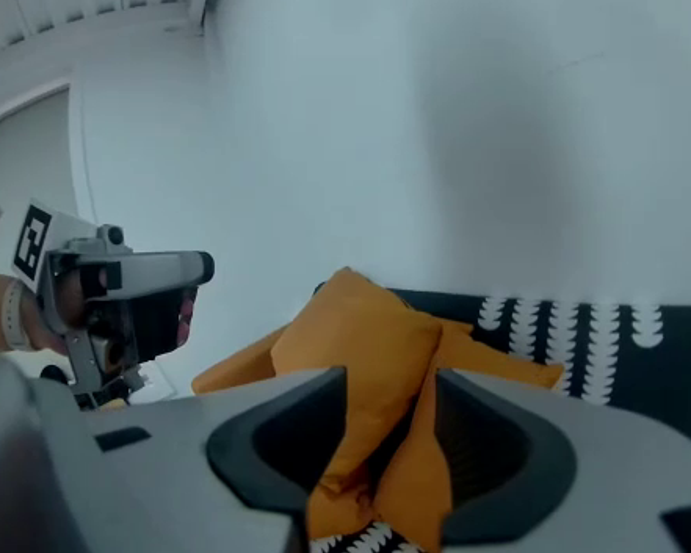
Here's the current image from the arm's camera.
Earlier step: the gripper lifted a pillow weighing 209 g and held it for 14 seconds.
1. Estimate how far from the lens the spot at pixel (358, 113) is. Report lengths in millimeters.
500 mm.
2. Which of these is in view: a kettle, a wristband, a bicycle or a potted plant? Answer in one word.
Wristband
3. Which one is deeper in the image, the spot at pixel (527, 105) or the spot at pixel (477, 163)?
The spot at pixel (477, 163).
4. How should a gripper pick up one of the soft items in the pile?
Pinch a corner or edge gently
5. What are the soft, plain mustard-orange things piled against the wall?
Cushions
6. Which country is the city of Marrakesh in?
Marrakesh is in Morocco.
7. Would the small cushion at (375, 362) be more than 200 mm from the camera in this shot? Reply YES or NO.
YES.
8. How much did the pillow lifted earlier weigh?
209 g
